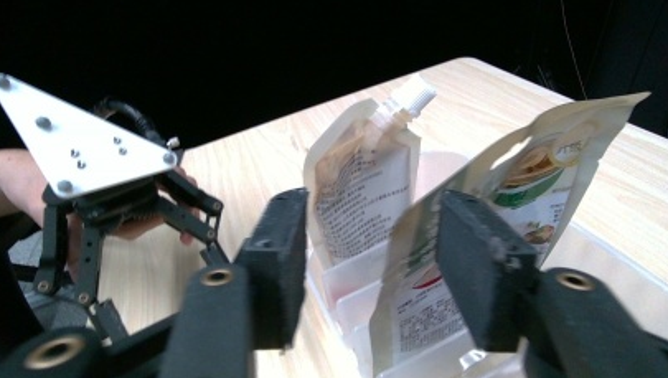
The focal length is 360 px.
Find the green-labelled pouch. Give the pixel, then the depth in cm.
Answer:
(517, 197), 15.0 cm

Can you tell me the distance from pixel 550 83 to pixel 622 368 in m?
1.507

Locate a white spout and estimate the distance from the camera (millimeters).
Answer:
(413,96), 199 millimeters

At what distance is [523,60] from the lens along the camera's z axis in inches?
51.02

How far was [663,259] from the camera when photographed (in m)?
0.275

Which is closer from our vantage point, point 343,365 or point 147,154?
point 147,154

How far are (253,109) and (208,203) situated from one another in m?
0.754

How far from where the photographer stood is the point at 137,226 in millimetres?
277

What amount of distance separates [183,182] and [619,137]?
1.477ft

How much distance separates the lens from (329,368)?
25.5 centimetres

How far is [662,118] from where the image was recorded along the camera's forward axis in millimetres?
1078

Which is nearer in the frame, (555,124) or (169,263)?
(555,124)

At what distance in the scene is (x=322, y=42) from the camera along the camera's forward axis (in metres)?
0.973

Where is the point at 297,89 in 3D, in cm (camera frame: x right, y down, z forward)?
(-10.2, -27.9, 101.3)

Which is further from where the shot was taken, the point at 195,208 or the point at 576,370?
the point at 195,208

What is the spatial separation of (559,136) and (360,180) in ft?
0.384

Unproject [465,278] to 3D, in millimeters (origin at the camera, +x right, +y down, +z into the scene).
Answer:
(30, 20, 82)

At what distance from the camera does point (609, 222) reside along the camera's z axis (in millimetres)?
310

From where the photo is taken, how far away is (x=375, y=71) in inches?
42.45
